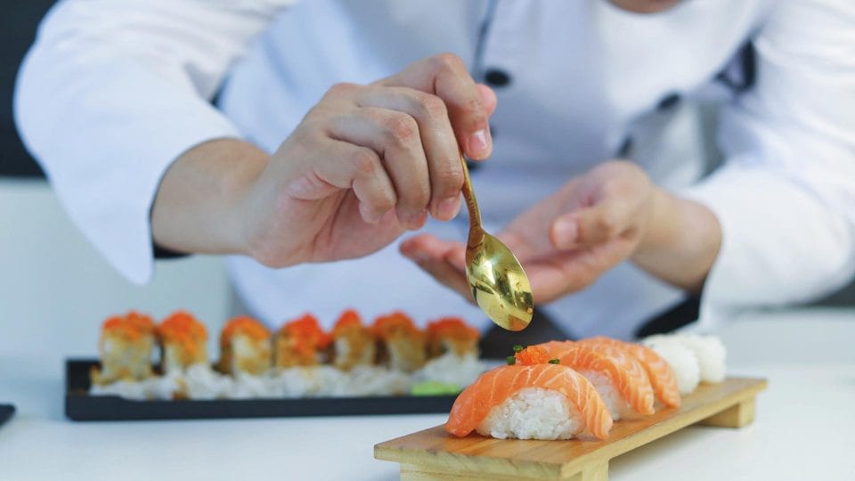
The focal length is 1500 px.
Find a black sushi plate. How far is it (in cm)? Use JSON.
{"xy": [231, 407], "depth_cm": 82.2}
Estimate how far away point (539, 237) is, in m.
0.983
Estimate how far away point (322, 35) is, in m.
1.093
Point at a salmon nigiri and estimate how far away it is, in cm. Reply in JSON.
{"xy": [531, 404], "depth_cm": 65.4}
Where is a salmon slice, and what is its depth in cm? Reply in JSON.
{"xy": [518, 381], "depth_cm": 66.2}
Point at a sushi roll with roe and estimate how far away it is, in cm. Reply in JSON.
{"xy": [125, 349], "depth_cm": 87.1}
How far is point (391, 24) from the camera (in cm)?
102.1
